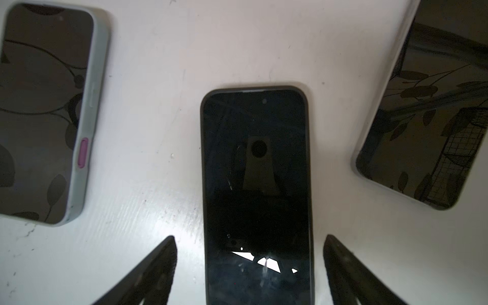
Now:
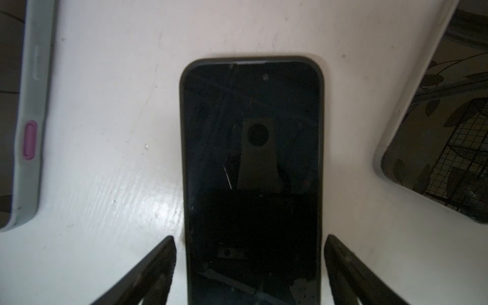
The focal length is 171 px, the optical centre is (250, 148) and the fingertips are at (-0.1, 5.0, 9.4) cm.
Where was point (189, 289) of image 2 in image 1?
[206, 272]
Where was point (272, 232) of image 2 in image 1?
[271, 224]
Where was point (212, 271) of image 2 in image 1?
[223, 257]
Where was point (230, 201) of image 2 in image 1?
[237, 201]
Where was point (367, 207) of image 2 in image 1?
[348, 200]
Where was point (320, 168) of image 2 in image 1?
[308, 172]
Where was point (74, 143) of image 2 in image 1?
[115, 154]
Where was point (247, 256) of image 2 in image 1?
[250, 245]
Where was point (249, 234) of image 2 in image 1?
[253, 226]
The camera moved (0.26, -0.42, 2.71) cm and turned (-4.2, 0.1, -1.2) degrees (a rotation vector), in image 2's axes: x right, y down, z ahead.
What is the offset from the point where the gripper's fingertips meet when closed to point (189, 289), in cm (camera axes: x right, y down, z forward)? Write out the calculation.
Match in image 1: (206, 272)
Lens distortion: small
With the camera's turn undone = (206, 272) rotated by (4.2, -0.1, 1.2) degrees = (205, 253)
Disparity in y = 253 - 289 = -36 px
Pixels from centre = 253 - 148 = 105 px
Depth = (focal length * move down - pixels from centre * move ahead) / disparity = (171 * (-0.42) - 105 * 2.71) / (-36) = (-71.82 - 284.55) / (-36) = -356.37 / (-36) = 9.9 cm
Right of the camera ~ -3.5 cm
Down from the camera ~ 7.7 cm
From the fingertips = (right, down, depth) - fingertips = (-3.5, 7.7, 9.9) - (-0.1, 5.0, 9.4) = (-3.4, 2.7, 0.5) cm
If I closed now, would that point be between the fingertips? no
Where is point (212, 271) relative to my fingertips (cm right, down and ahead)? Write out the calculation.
Match in image 1: (223, 257)
Lens distortion: small
With the camera's turn undone = (223, 257) rotated by (4.2, -0.1, 1.2) degrees = (222, 240)
Disparity in y = 240 - 271 = -31 px
Pixels from centre = 240 - 148 = 92 px
Depth = (focal length * move down - pixels from centre * move ahead) / disparity = (171 * (-0.42) - 92 * 2.71) / (-31) = (-71.82 - 249.32) / (-31) = -321.14 / (-31) = 10.4 cm
Right of the camera ~ -2.3 cm
Down from the camera ~ 7.0 cm
From the fingertips = (right, down, depth) - fingertips = (-2.3, 7.0, 10.4) - (-0.1, 5.0, 9.4) = (-2.2, 2.0, 1.0) cm
If I closed now, would that point be between the fingertips? no
